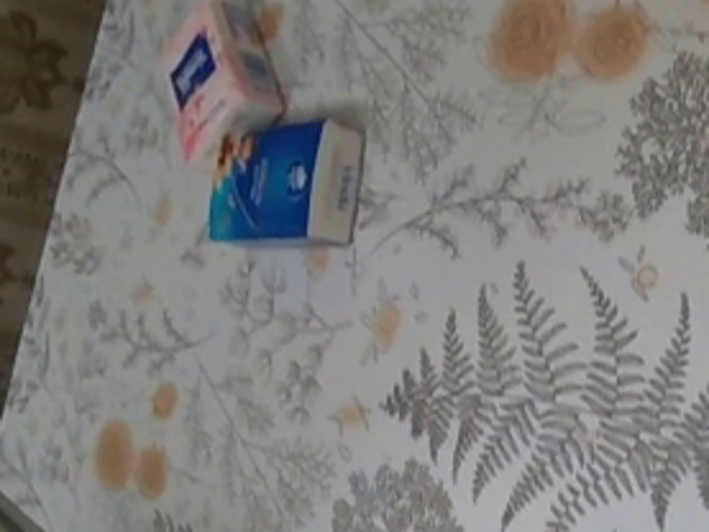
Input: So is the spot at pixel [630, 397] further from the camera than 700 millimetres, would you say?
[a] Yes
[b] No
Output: b
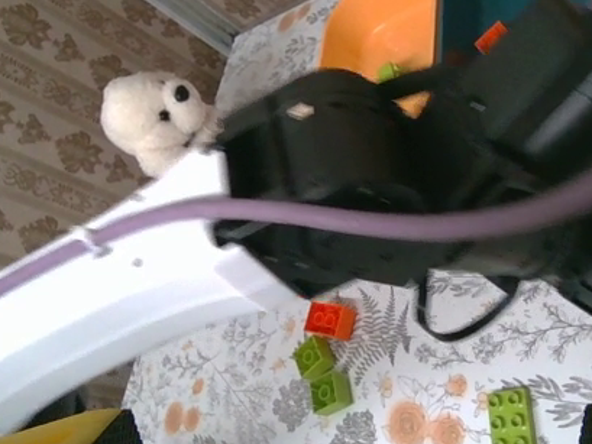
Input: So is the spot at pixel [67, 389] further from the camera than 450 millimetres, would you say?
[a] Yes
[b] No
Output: b
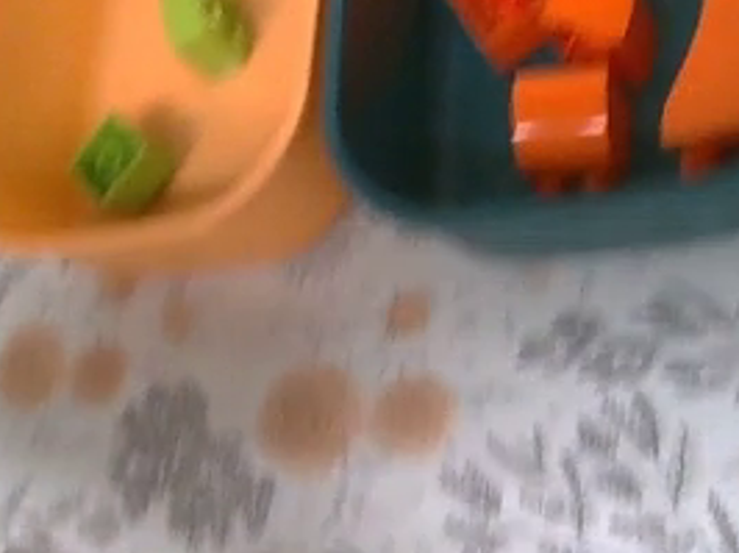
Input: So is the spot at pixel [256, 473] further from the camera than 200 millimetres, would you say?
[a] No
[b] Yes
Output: b
